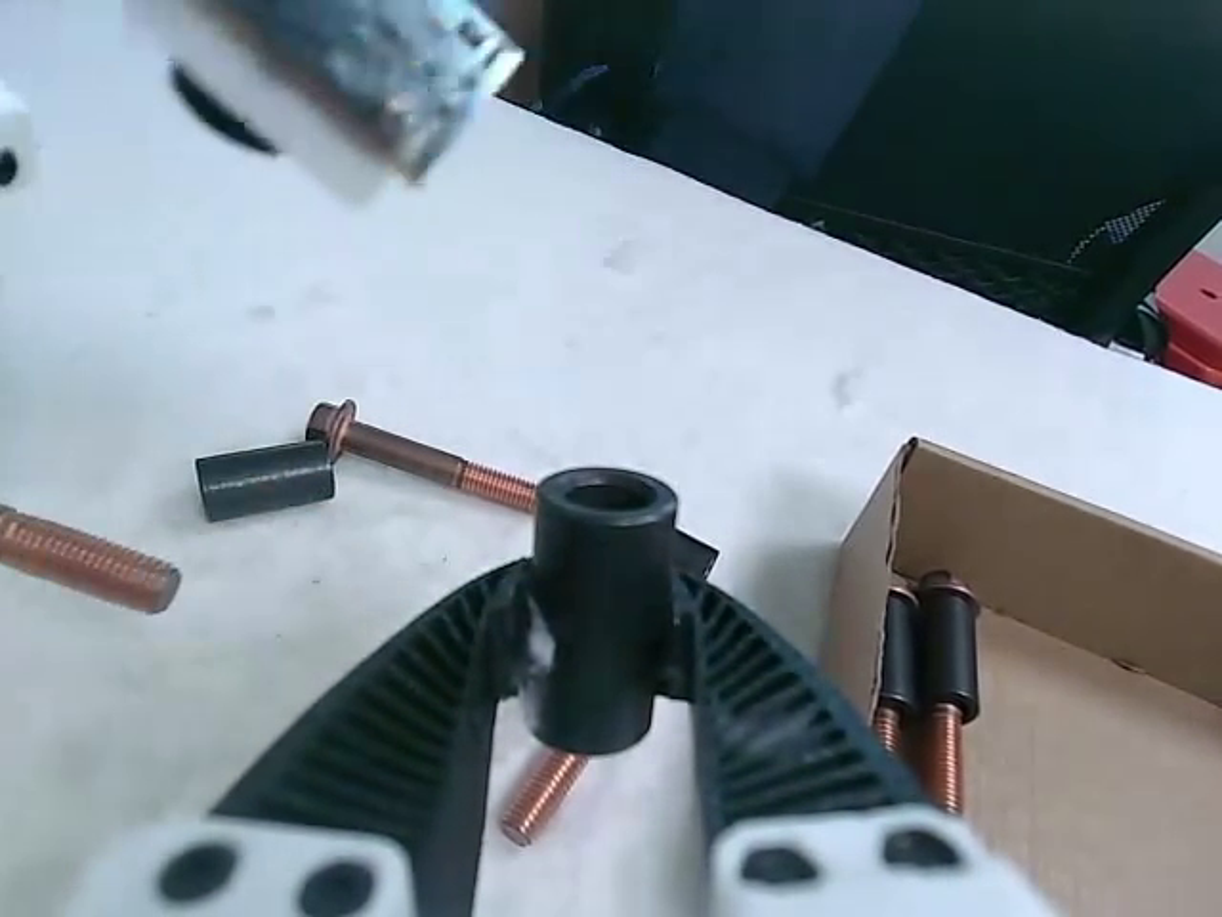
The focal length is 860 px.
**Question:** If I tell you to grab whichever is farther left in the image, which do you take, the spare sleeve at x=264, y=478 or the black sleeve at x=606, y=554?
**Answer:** The spare sleeve.

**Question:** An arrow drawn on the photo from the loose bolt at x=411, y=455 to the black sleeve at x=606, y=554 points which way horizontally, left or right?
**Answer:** Right.

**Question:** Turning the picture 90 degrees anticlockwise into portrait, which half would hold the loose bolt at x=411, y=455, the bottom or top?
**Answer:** Bottom.

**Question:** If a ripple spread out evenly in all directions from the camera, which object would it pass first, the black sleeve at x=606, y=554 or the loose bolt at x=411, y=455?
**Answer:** The black sleeve.

